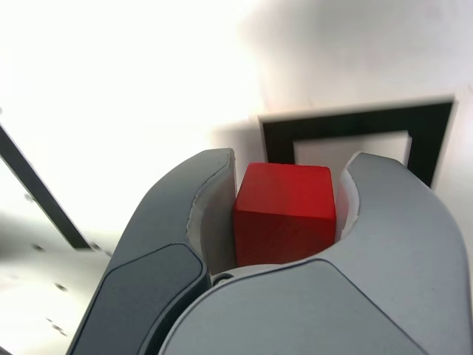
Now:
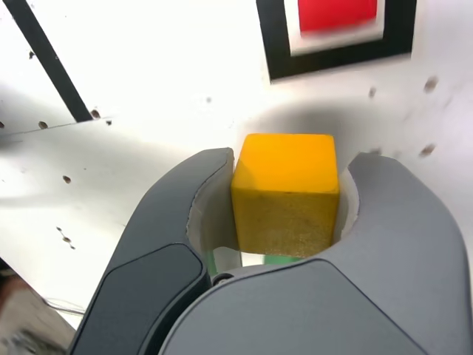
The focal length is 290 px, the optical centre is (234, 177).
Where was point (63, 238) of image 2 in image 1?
[54, 326]
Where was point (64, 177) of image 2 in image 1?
[58, 285]
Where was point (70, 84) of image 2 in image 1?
[71, 224]
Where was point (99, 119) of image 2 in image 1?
[100, 251]
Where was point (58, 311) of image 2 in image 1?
out of view
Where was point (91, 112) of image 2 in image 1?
[91, 245]
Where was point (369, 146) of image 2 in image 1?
hidden
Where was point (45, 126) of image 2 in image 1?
[42, 250]
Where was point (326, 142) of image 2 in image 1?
moved
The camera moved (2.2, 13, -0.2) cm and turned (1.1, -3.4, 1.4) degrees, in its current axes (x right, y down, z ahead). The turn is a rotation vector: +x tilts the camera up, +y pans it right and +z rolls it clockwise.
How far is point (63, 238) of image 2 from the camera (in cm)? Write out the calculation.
Same point in image 1: (54, 326)
Lens distortion: small
Corrected for the turn = (54, 326) rotated by (-1.1, 3.4, -1.4) degrees = (79, 332)
Disparity in y = 332 - 238 = 94 px
Pixels from centre = 332 - 177 = 155 px
Depth = (focal length * move down - pixels from centre * move ahead) / disparity = (290 * 13 - 155 * (-0.2)) / 94 = (3770 - (-31)) / 94 = 3801 / 94 = 40.4 cm
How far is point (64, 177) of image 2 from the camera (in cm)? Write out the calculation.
Same point in image 1: (58, 285)
Lens distortion: small
Corrected for the turn = (58, 285) rotated by (-1.1, 3.4, -1.4) degrees = (82, 292)
Disparity in y = 292 - 177 = 115 px
Pixels from centre = 292 - 177 = 115 px
Depth = (focal length * move down - pixels from centre * move ahead) / disparity = (290 * 13 - 115 * (-0.2)) / 115 = (3770 - (-23)) / 115 = 3793 / 115 = 33.0 cm
